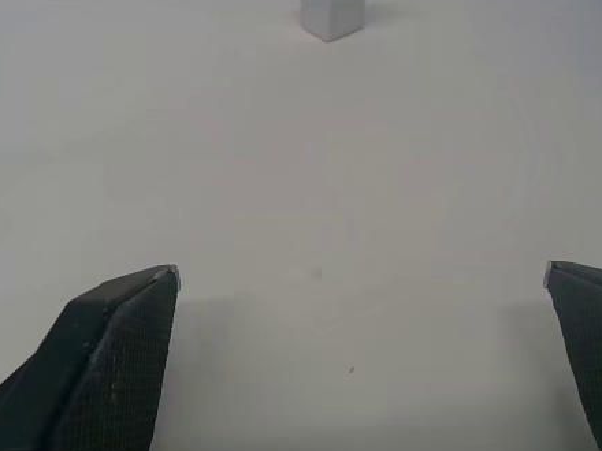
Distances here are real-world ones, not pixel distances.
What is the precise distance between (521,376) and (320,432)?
1.57 inches

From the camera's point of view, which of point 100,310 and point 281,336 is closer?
point 100,310

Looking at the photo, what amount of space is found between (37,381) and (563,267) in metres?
0.085

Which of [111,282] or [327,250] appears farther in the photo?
[327,250]

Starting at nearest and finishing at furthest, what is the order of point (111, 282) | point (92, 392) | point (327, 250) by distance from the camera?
point (92, 392) → point (111, 282) → point (327, 250)

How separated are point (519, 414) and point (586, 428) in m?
0.012

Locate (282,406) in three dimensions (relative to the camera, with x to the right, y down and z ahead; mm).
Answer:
(-3, 33, 99)

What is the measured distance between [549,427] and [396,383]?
0.028 meters

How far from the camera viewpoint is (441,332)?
0.109 metres

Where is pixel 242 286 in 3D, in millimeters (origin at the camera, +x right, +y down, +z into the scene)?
(-12, 13, 117)

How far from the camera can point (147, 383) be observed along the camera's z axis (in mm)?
83

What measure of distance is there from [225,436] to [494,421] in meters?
0.049

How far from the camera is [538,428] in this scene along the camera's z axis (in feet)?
0.310

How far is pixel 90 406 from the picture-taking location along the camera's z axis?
65 mm

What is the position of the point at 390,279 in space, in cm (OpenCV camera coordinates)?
(2.0, 1.2, 11.9)

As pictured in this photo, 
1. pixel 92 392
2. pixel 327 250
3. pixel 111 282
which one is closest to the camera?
pixel 92 392

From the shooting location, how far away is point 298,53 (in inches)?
7.59

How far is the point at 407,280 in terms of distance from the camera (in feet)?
0.388

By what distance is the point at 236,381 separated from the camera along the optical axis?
0.102 meters

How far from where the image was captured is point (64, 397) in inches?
2.42

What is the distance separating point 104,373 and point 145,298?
0.69 inches

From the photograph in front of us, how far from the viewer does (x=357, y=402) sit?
100mm

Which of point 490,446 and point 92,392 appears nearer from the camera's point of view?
point 92,392
